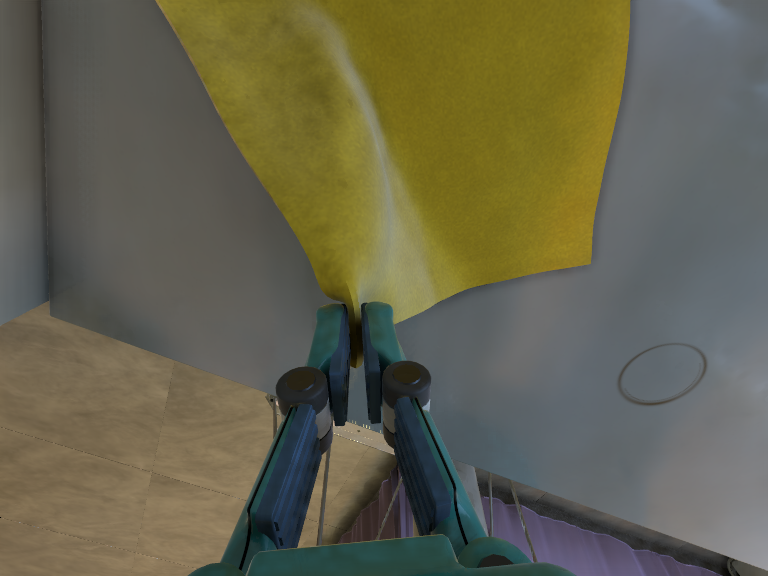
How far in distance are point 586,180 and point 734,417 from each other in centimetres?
29.0

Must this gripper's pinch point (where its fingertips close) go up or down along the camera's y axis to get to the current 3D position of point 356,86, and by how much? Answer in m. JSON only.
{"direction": "up", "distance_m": 0.131}

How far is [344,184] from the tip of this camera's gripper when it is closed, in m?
0.07

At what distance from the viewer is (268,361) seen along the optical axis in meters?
0.30

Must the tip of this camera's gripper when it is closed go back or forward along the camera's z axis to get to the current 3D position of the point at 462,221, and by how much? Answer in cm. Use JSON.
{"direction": "forward", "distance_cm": 9.8}

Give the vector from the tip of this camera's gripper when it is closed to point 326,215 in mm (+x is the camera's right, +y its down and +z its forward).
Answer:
(-13, -54, 6)

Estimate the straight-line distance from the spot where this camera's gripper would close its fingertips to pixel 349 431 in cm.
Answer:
86.1

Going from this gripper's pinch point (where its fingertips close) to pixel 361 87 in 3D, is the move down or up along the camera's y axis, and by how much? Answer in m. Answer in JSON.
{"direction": "up", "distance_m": 0.138}

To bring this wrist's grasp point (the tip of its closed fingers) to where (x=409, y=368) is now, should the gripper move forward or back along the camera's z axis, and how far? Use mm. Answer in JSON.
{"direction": "back", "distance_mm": 33}

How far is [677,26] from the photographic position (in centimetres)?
18.1

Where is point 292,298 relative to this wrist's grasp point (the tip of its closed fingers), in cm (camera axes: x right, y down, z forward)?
(-6.4, -1.5, 13.7)

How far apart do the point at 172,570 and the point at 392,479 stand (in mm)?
1582

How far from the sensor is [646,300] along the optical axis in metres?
0.26

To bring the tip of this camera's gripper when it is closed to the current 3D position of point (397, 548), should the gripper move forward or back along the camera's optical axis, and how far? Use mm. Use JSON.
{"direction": "back", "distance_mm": 81}

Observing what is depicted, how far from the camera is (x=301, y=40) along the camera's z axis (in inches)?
6.51

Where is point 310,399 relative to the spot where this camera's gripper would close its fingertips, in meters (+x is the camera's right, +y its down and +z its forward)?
(-0.009, 0.008, -0.042)

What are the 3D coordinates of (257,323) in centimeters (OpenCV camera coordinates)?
(-10.9, 3.1, 28.4)

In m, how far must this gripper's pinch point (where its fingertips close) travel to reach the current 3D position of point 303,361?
0.18

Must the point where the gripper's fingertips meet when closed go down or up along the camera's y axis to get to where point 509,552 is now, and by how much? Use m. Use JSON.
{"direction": "down", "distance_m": 0.024}

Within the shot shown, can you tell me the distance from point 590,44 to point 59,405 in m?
1.78
